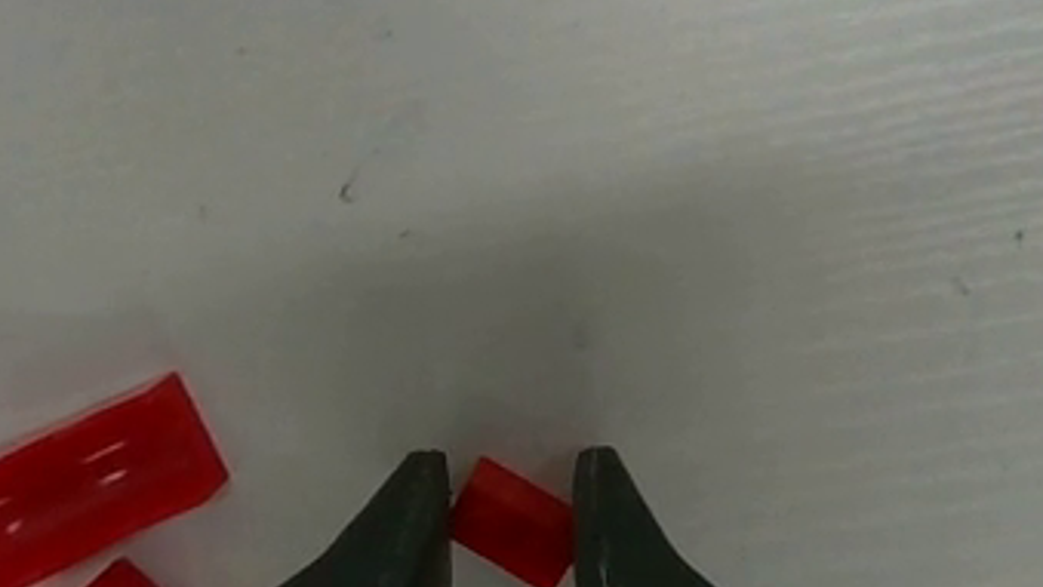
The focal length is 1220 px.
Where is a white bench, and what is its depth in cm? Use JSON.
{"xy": [955, 35], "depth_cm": 13.6}
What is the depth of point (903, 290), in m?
0.143
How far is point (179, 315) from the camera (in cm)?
15.4
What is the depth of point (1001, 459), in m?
0.147
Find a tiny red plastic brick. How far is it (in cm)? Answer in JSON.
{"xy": [515, 523], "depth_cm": 15.2}
